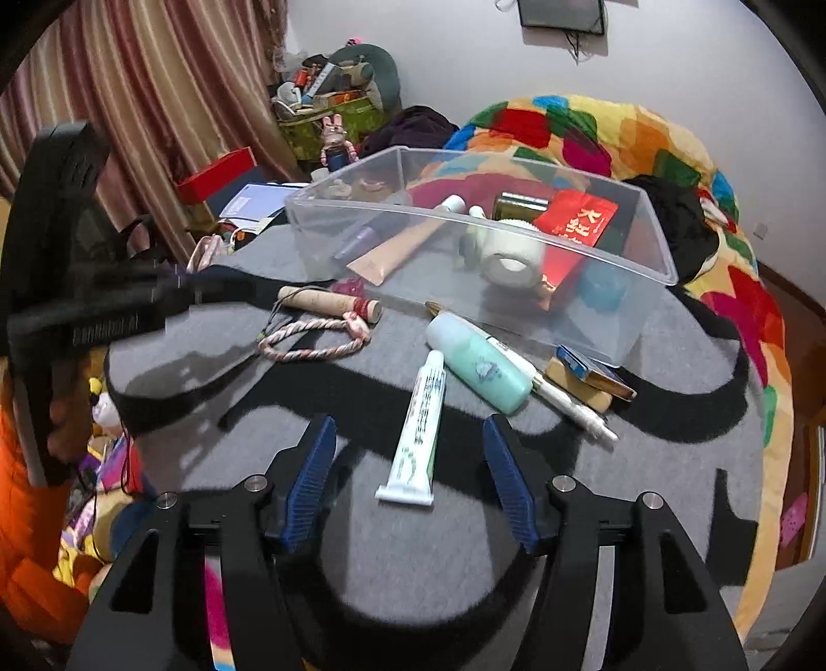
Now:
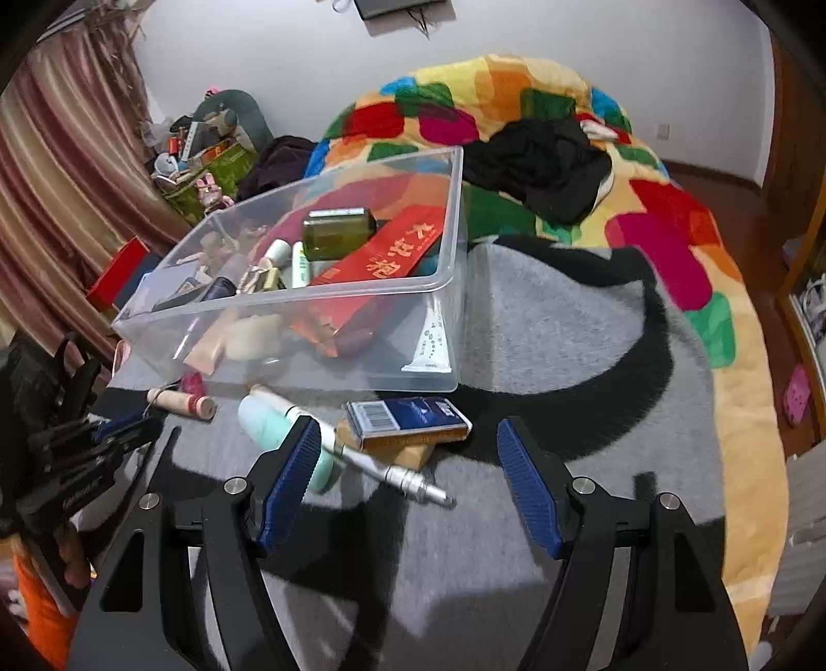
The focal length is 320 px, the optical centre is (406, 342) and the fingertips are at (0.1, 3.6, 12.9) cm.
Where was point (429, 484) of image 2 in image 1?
[606, 427]
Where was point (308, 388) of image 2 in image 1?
[500, 328]
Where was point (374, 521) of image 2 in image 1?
[554, 448]
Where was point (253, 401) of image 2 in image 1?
[450, 319]
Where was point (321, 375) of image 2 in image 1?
[511, 321]
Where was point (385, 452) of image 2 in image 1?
[585, 391]
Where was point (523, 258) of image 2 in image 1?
[667, 293]
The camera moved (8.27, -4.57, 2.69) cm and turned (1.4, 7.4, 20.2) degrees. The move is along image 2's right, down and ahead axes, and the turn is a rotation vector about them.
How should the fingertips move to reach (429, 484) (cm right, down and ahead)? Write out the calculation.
In image 1: (606, 427)
Lens distortion: too large to triangulate
Depth by eye: about 12.0 cm
Right of the camera: about 0.9 cm
Down from the camera: about 5.7 cm
Offset = (right, down, depth) - fingertips = (0.9, 5.7, 12.0) - (0.1, 3.6, 12.9) = (0.8, 2.1, -0.9) cm
Would the fingertips close on that exact spot? maybe
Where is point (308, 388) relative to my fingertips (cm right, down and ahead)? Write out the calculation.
In image 1: (500, 328)
Lens distortion: small
With the camera's turn undone = (500, 328) rotated by (-1.4, -7.4, -20.2) degrees = (448, 312)
Parallax in x = 448 - 308 = 140 px
Pixels from centre = 448 - 406 = 42 px
Depth = (focal length * move right - pixels from centre * move ahead) / parallax = (320 * 8.27 - 42 * 2.69) / 140 = (2646.4 - 112.98) / 140 = 2533.42 / 140 = 18.1 cm
Right of the camera: about -5.8 cm
Down from the camera: about 2.7 cm
Offset = (right, down, depth) - fingertips = (-5.8, 2.7, 18.1) - (0.1, 3.6, 12.9) = (-5.9, -0.9, 5.2) cm
Would the fingertips close on that exact spot? no
